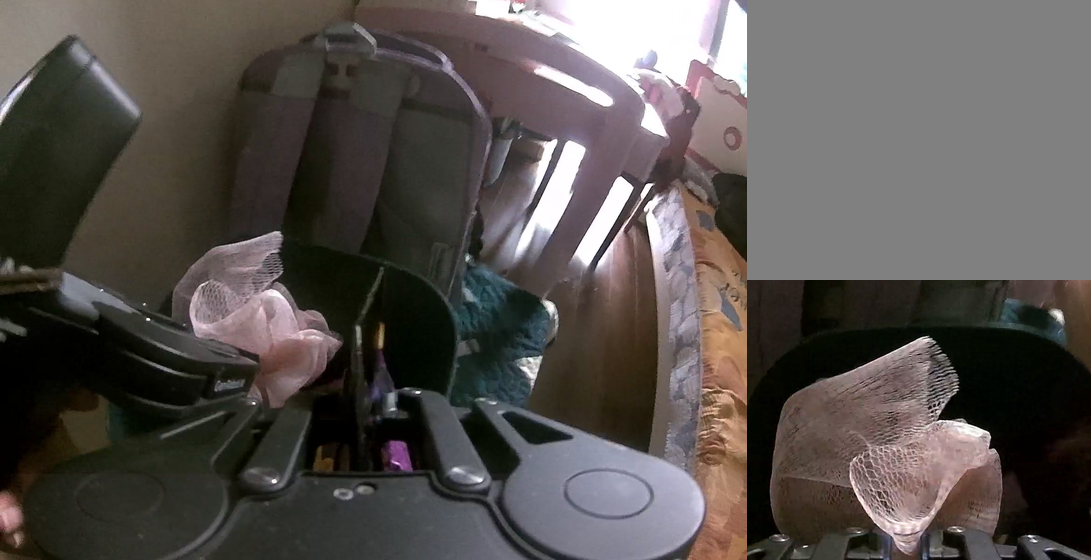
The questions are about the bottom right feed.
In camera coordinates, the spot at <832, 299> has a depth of 28.4 centimetres.
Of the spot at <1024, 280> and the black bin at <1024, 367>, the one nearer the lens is the black bin at <1024, 367>.
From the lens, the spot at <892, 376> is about 12.0 centimetres away.
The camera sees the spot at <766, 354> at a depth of 27.6 centimetres.
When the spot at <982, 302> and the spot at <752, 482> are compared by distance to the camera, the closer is the spot at <752, 482>.
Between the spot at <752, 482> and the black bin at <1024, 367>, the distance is 18.6 centimetres.
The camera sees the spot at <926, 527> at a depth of 12.4 centimetres.
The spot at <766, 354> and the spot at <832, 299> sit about 7.5 centimetres from each other.
